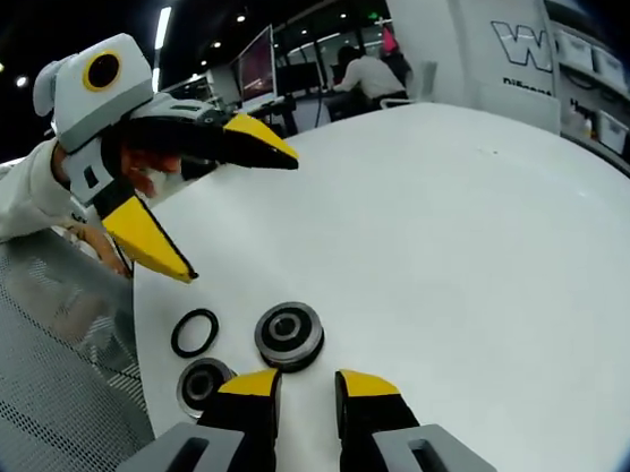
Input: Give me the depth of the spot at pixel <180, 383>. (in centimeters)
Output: Approximately 11.0 centimeters.
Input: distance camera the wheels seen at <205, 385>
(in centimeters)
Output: Approximately 10.8 centimeters.
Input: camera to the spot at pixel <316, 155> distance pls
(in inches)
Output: Approximately 17.2 inches.
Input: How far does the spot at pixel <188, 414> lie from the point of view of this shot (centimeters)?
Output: Approximately 9.5 centimeters.
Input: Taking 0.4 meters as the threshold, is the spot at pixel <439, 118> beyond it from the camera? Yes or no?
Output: Yes.
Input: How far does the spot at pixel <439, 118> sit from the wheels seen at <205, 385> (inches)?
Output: Approximately 30.9 inches.
